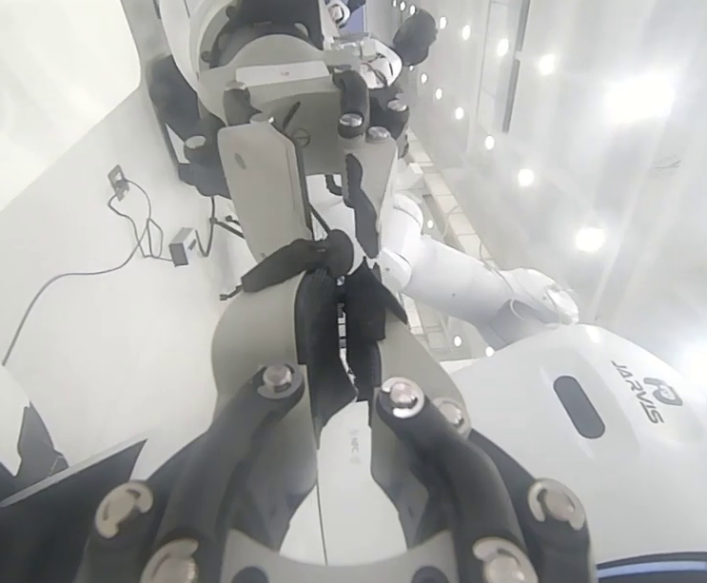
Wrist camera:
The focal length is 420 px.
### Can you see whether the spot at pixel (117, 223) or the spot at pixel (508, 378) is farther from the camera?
The spot at pixel (117, 223)

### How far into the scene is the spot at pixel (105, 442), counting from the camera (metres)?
Approximately 1.58 meters

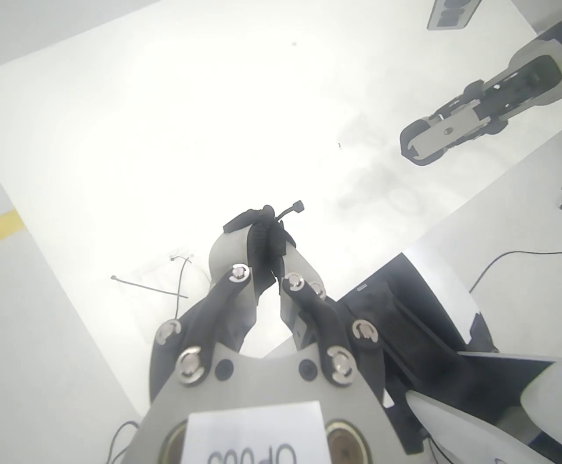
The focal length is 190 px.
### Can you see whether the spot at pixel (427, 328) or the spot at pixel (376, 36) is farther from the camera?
The spot at pixel (427, 328)

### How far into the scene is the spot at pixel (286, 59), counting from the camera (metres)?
Approximately 0.36 meters

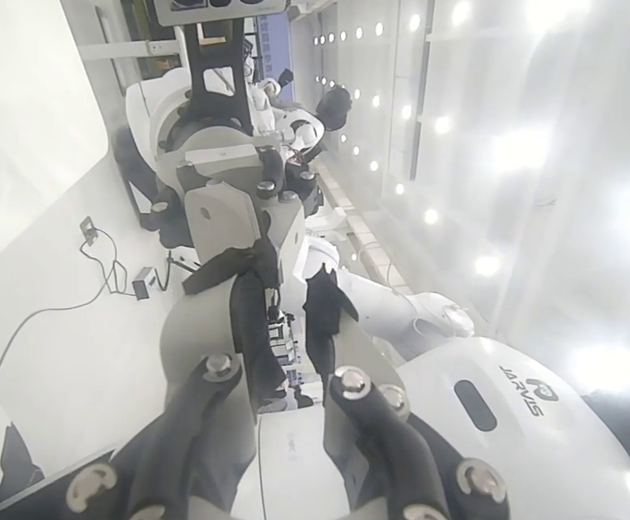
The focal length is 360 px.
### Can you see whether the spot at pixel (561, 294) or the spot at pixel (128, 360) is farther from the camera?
The spot at pixel (561, 294)

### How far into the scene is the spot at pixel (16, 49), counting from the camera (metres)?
Approximately 0.43 meters

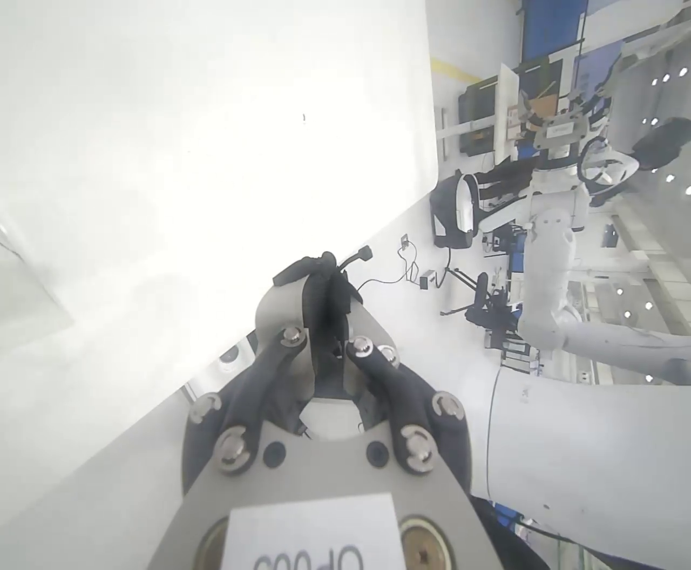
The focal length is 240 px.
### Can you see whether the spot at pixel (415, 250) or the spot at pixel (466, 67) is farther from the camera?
The spot at pixel (466, 67)

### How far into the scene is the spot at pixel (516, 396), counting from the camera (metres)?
Approximately 0.39 meters

